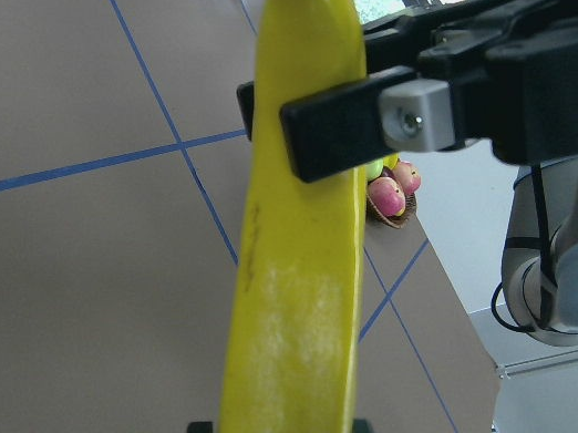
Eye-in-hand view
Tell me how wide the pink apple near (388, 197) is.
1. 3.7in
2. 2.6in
2

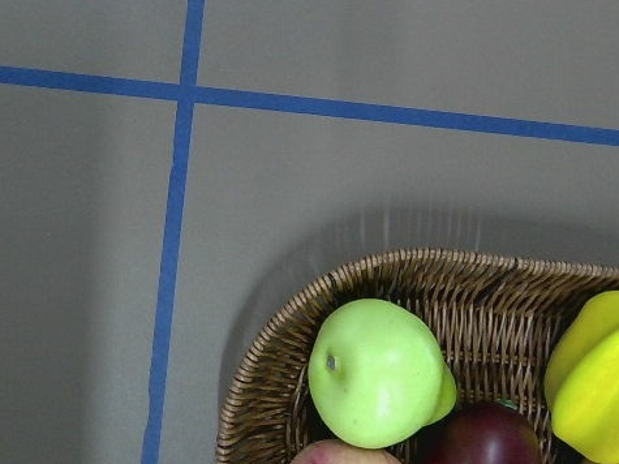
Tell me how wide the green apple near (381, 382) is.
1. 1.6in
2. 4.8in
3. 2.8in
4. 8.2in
3

